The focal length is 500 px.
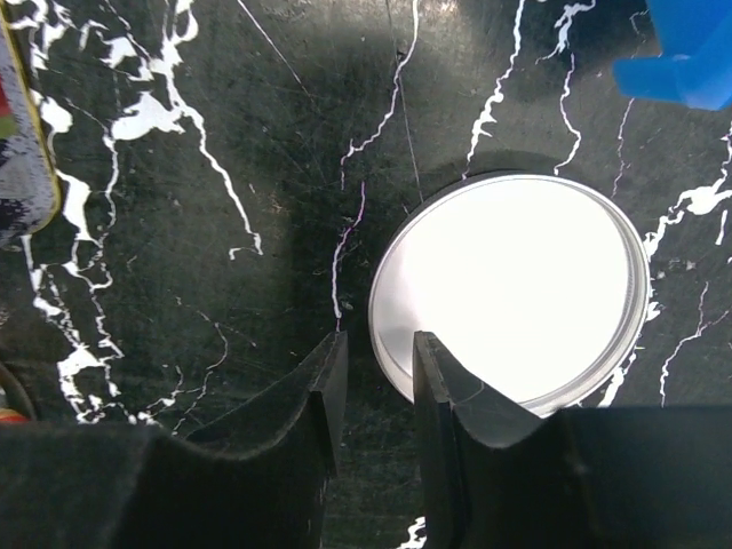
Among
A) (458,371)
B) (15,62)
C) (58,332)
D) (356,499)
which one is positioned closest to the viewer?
(458,371)

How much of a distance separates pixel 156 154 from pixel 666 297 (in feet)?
0.539

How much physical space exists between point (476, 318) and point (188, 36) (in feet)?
0.374

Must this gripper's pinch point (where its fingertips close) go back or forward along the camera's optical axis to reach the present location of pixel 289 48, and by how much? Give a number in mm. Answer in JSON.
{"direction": "back", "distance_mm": 20}

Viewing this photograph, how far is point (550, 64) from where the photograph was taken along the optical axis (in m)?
0.131

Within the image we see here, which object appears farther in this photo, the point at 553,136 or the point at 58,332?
the point at 58,332

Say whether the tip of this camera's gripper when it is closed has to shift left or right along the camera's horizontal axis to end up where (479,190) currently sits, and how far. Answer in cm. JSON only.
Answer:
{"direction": "right", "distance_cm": 2.8}

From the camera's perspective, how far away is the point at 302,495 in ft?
0.245

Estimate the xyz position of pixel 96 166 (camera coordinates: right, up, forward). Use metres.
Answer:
(-0.075, 0.030, 0.141)

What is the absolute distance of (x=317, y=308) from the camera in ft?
0.523

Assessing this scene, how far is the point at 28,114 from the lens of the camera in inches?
5.16

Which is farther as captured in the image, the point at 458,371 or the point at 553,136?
the point at 553,136

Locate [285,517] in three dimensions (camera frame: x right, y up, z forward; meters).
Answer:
(-0.010, -0.031, 0.064)

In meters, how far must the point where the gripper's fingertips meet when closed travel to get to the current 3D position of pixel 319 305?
0.024

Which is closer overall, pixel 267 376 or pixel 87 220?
pixel 87 220

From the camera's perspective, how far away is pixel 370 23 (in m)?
0.127

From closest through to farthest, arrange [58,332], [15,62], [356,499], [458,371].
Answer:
[458,371]
[15,62]
[58,332]
[356,499]

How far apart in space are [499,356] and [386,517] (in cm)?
8.6

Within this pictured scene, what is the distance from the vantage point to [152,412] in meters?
0.175

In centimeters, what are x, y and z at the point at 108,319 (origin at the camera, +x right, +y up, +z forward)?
(-8.2, -1.4, 16.0)

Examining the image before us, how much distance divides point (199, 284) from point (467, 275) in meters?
0.083

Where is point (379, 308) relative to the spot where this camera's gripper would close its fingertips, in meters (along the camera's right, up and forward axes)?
(0.000, 0.010, 0.005)

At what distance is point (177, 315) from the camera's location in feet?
0.524

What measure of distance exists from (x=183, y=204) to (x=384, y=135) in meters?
0.061

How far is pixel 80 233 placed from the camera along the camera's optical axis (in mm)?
148

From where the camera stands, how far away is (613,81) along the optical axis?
0.436 ft

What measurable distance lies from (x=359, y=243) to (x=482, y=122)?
0.049 meters
